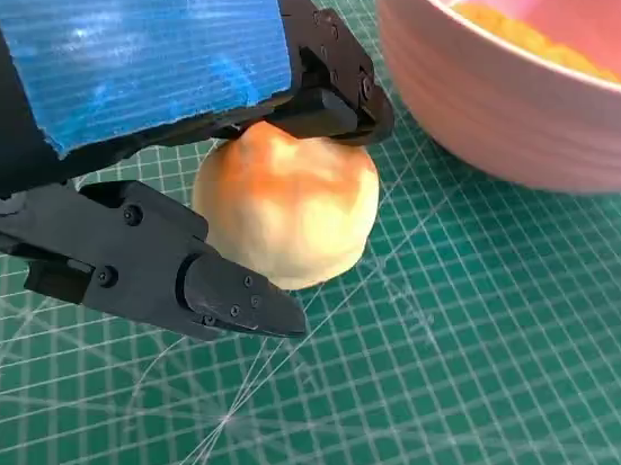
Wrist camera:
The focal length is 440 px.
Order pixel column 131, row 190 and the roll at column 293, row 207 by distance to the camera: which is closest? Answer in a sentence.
Pixel column 131, row 190 sits closer.

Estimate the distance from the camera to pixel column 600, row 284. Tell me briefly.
Depth: 20.8 centimetres.

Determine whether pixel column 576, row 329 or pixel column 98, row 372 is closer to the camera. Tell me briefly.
Looks like pixel column 98, row 372.

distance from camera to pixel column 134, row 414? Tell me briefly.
Somewhere near 15.5 centimetres.

